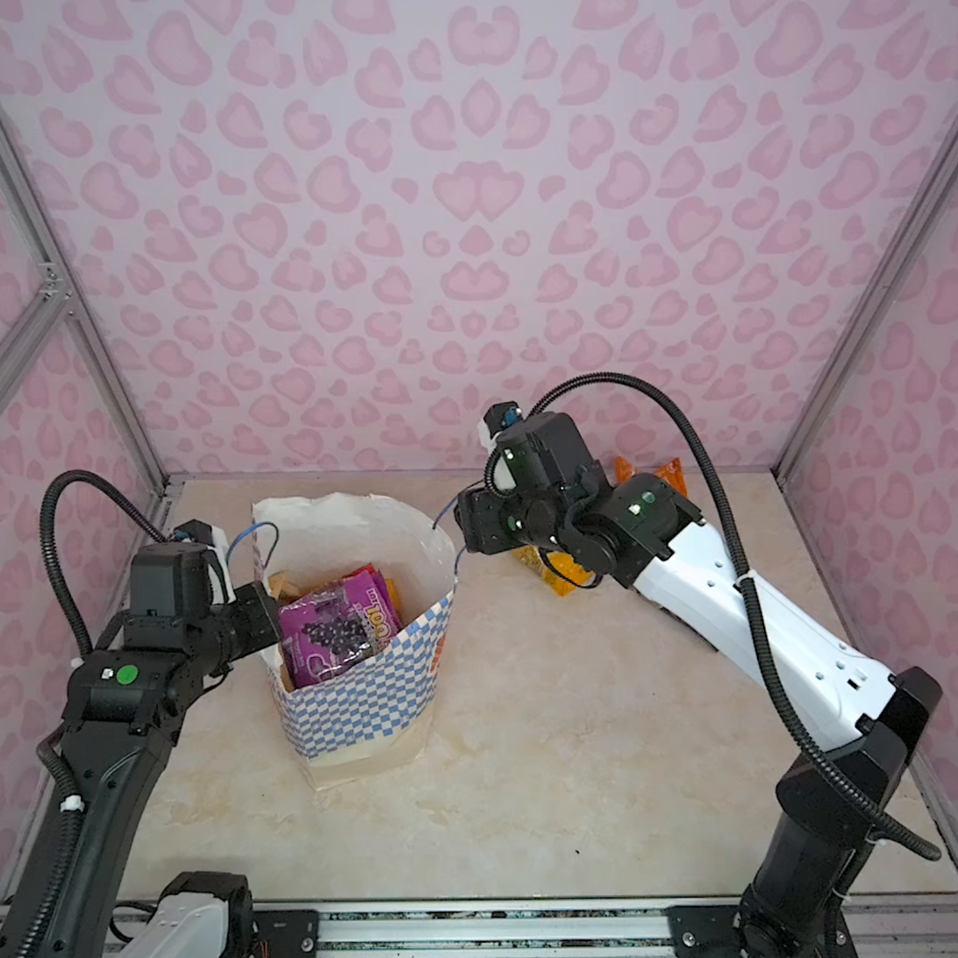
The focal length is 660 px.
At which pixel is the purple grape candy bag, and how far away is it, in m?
(321, 633), 0.796 m
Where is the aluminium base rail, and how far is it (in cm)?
(375, 950), 76.0 cm
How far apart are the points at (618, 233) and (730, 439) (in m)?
0.470
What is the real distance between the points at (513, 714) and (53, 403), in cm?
80.2
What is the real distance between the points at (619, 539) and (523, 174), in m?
0.605
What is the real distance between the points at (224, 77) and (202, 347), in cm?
38.5
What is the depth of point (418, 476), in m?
1.231
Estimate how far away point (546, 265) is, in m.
0.964
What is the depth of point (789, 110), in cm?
82.0
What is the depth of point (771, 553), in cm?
113.2
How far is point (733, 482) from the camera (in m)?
1.225
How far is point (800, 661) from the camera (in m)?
0.461
